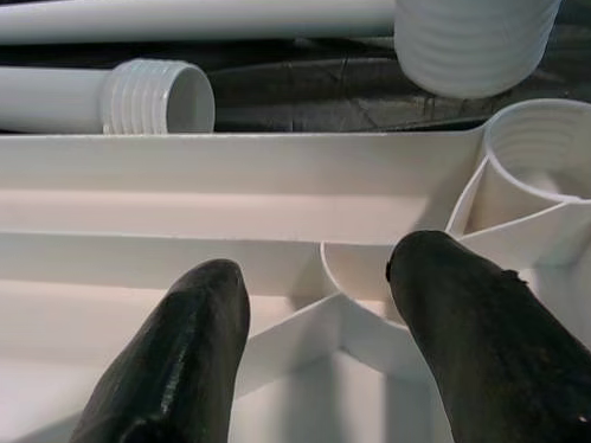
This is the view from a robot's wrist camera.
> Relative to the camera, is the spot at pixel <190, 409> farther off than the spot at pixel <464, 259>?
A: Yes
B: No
B: No
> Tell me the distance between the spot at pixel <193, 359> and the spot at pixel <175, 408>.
0.008 meters.
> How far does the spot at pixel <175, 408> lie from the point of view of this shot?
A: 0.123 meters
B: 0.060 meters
B: 0.060 meters
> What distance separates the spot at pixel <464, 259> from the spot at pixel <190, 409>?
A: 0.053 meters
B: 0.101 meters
A: 0.053 meters
